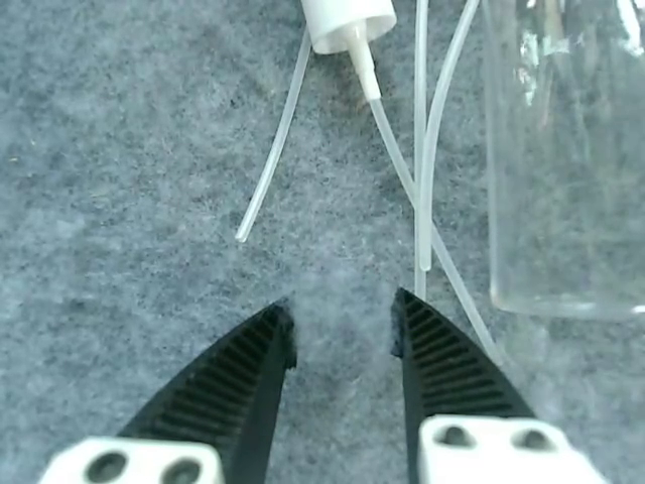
Compute the depth of the surface at (220,447) in camera coordinates. In cm, please.
8.1
Estimate the distance between the camera and the surface at (380,240). In cm, please.
13.0
What is the direct line distance between the surface at (392,153) and the surface at (123,326) (cm)?
9.3
